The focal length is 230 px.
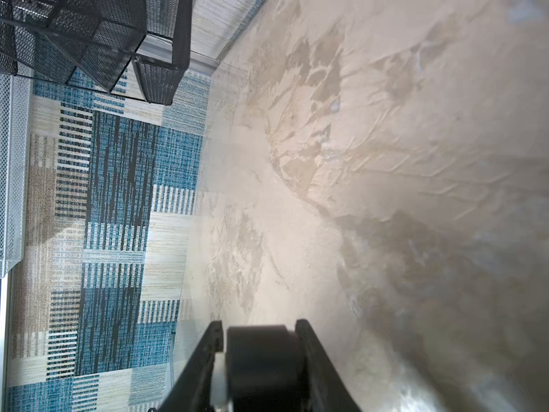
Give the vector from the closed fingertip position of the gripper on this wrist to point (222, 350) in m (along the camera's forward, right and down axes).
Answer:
(-0.010, -0.012, 0.000)

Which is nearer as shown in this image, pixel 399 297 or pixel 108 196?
pixel 399 297

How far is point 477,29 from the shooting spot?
8.0 centimetres

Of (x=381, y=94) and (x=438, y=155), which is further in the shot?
(x=381, y=94)

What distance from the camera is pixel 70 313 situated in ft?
1.879

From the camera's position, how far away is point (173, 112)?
22.65 inches

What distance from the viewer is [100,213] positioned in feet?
1.811

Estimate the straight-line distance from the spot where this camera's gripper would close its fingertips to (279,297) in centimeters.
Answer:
7.8

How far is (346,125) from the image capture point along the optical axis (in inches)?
5.03

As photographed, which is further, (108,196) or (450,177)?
(108,196)

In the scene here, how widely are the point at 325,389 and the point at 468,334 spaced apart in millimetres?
48

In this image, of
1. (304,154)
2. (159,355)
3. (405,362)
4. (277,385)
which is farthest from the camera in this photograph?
(159,355)

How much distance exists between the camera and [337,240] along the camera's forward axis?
0.125 m

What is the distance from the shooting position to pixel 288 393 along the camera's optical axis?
0.225 ft

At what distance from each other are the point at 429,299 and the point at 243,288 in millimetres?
178

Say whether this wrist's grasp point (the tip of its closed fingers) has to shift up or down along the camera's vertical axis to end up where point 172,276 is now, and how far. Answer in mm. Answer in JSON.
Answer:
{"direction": "down", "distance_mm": 146}

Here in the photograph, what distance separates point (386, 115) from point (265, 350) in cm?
10.2

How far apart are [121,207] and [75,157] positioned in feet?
0.476

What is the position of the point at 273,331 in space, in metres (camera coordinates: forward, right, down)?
(0.082, -0.001, 0.041)

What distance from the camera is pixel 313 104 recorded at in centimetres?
15.6

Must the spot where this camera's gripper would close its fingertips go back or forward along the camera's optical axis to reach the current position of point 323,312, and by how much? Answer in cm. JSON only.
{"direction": "forward", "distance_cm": 3.5}

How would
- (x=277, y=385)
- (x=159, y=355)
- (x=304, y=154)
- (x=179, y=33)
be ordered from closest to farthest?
(x=277, y=385) < (x=304, y=154) < (x=179, y=33) < (x=159, y=355)

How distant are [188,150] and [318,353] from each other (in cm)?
61.8

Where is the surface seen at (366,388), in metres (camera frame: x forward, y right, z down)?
(0.103, 0.039, 0.073)

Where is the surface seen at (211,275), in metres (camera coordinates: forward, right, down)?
(0.348, -0.097, 0.098)

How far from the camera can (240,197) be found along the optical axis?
26.8 centimetres

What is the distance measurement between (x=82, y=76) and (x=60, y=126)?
0.115m
